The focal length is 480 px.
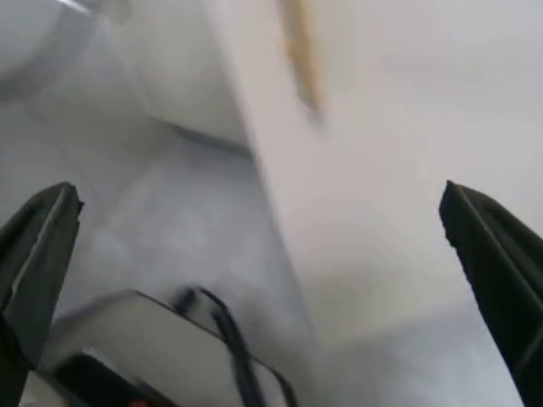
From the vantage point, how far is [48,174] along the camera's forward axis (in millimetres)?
878

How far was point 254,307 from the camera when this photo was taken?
802 millimetres

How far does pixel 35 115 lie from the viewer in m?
0.824

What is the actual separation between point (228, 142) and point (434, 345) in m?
0.557

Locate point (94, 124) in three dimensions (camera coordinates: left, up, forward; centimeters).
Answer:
(35.7, 15.9, 93.2)

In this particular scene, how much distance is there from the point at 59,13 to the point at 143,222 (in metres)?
0.415

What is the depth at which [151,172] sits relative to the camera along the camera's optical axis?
1.028 m

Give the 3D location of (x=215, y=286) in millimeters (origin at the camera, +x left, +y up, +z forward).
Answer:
(101, -148, 839)

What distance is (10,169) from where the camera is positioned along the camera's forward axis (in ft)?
2.661

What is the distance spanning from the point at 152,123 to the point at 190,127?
96mm

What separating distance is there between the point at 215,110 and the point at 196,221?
0.723ft

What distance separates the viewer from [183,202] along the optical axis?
3.168ft

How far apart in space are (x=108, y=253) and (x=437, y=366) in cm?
61.8

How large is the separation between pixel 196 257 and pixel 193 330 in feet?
0.474

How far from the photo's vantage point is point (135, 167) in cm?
104.5

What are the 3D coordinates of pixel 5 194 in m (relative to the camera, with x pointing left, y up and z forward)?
(0.478, 0.016, 0.815)

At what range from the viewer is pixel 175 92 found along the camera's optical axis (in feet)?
3.043

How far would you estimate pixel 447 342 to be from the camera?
71.5 cm
